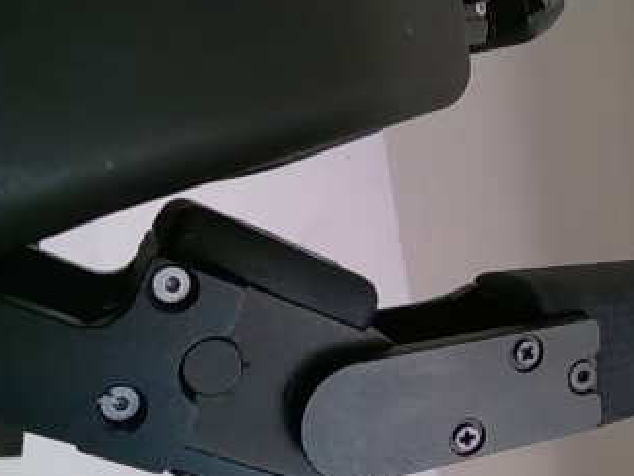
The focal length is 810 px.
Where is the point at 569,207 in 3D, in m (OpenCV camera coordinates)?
(0.161, -0.020, 0.505)

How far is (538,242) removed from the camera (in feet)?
1.699

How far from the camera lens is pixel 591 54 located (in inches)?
18.59

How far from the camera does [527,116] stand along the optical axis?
1.634 ft

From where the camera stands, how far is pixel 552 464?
1.881 ft

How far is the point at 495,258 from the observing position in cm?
53.3

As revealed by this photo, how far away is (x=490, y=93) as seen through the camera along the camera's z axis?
504 mm

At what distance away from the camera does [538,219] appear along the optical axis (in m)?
0.514

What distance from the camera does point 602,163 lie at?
1.600 feet

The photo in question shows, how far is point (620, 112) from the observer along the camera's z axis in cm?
47.4
